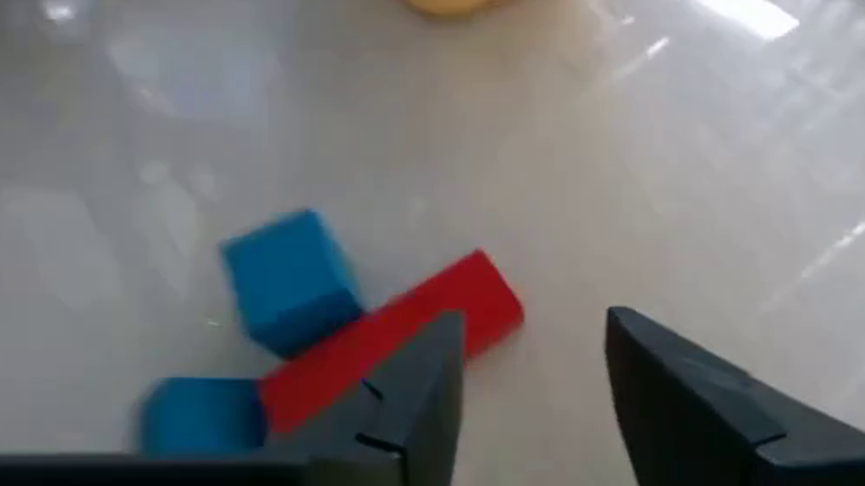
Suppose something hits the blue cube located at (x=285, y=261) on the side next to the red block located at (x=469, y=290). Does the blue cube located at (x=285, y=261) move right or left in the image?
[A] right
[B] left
[B]

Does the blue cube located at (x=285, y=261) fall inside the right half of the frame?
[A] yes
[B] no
[B]

